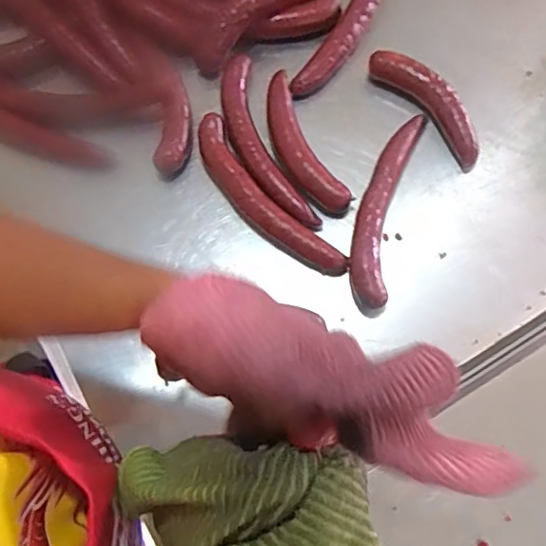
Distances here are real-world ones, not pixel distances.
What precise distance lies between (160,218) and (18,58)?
31.7 cm

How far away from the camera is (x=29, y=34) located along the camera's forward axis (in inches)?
32.03

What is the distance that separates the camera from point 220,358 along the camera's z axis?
0.36 meters

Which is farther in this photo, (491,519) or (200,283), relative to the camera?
(491,519)

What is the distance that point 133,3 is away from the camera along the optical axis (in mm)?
792

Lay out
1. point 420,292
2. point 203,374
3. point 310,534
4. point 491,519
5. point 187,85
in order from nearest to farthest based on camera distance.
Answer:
point 310,534
point 203,374
point 491,519
point 420,292
point 187,85

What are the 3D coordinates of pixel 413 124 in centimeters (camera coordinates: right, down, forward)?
(19.8, -21.0, 78.3)

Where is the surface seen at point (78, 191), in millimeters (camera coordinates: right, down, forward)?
(-282, -118, 806)

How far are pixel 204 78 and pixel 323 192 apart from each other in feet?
0.87

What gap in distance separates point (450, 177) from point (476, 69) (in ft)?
0.63

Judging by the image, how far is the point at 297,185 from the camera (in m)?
0.76

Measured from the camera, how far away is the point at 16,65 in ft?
2.65

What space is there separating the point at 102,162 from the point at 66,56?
6.39 inches

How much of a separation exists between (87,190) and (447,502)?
2.084 ft

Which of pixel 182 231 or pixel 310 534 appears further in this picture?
pixel 182 231

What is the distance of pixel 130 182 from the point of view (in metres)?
0.80

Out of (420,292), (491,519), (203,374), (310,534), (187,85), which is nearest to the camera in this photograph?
(310,534)

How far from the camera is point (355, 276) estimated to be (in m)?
0.72

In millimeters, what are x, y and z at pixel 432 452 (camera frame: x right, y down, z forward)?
(124, 140, 433)

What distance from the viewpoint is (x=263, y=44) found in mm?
853

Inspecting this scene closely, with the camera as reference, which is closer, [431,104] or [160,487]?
[160,487]

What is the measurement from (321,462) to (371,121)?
2.057 feet

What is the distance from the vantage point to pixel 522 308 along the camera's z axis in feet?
2.39
